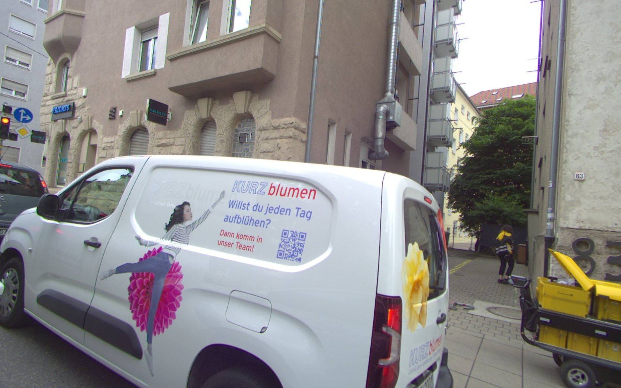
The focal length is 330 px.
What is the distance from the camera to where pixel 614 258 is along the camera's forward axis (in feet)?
14.3

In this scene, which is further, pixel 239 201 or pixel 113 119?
pixel 113 119

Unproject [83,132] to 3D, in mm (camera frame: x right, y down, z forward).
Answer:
(-9135, -2377, 13498)

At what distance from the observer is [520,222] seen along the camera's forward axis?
57.0 ft

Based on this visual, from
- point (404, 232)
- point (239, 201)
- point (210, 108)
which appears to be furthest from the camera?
point (210, 108)

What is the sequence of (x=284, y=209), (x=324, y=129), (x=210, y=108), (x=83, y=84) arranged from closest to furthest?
(x=284, y=209) < (x=324, y=129) < (x=210, y=108) < (x=83, y=84)

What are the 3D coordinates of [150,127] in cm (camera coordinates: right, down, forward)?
(-517, -208, 1084)

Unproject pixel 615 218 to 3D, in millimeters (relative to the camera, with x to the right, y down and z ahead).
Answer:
(4206, 328, 4503)

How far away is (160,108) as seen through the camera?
33.0 feet

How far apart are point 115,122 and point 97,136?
5.58 ft

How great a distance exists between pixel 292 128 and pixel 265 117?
875 millimetres

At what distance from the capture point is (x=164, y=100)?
10619mm

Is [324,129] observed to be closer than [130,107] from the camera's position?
Yes

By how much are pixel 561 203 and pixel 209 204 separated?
5.34 m

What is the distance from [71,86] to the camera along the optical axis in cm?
1425

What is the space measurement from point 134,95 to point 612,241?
13.0m

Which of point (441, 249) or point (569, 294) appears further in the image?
point (569, 294)

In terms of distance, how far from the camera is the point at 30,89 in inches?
1174

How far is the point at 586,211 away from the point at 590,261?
0.69 meters

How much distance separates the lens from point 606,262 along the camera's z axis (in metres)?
4.44

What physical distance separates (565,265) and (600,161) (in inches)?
64.4

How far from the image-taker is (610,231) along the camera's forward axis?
178 inches

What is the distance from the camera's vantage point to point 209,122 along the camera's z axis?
32.0ft
